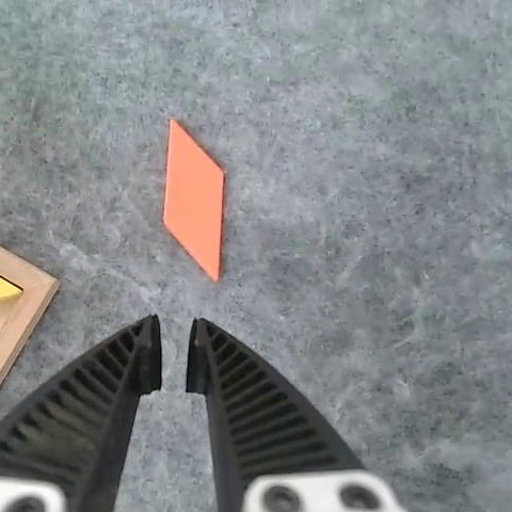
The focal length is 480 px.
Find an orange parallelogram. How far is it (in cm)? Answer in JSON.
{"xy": [195, 200], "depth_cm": 21.1}
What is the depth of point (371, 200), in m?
0.217
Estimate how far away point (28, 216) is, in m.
0.219
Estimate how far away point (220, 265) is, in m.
0.211
